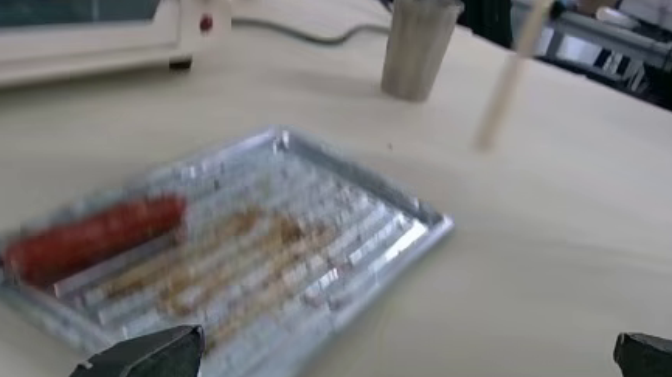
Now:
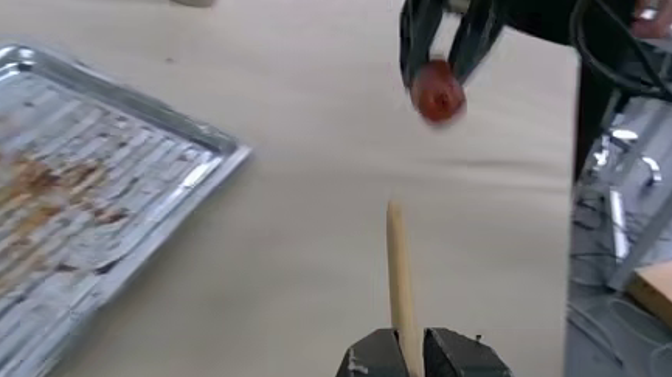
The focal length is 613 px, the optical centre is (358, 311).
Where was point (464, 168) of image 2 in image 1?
[647, 255]
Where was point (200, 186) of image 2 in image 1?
[410, 249]
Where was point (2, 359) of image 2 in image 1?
[262, 359]
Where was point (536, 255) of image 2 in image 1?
out of view
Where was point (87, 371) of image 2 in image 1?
out of view
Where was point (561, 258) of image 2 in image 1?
out of view
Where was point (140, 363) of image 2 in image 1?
out of view
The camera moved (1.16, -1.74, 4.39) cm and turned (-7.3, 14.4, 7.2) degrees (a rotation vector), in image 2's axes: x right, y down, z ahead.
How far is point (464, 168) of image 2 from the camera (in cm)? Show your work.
In image 1: (647, 255)
Lens distortion: small
With the camera's turn undone = (647, 255) rotated by (7.3, -14.4, -7.2) degrees = (467, 158)
Parallax in y = 158 - 168 = -10 px
Pixels from centre = 158 - 311 = -153 px
Depth = (focal length × move down - pixels from centre × move ahead) / parallax = (613 × (-1.74) - (-153) × 4.39) / (-10) = (-1066.62 - (-671.67)) / (-10) = -394.95 / (-10) = 39.5 cm
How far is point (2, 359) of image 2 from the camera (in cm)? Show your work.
In image 1: (262, 359)
Lens distortion: small
With the camera's turn undone = (262, 359) rotated by (7.3, -14.4, -7.2) degrees = (97, 304)
Parallax in x = 97 - 2 = 95 px
Pixels from centre = 97 - 358 = -261 px
Depth = (focal length × move right - pixels from centre × move ahead) / parallax = (613 × 1.16 - (-261) × 4.39) / 95 = (711.08 - (-1145.79)) / 95 = 1856.87 / 95 = 19.5 cm
